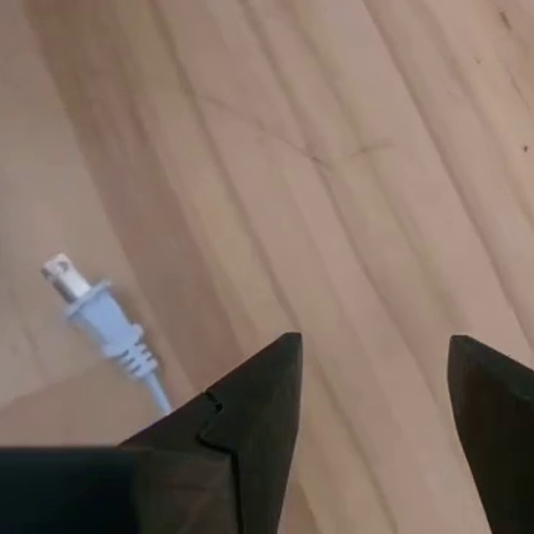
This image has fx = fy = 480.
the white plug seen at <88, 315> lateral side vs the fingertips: left
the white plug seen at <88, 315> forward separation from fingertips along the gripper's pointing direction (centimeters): 6
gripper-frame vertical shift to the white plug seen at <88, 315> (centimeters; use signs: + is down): 2
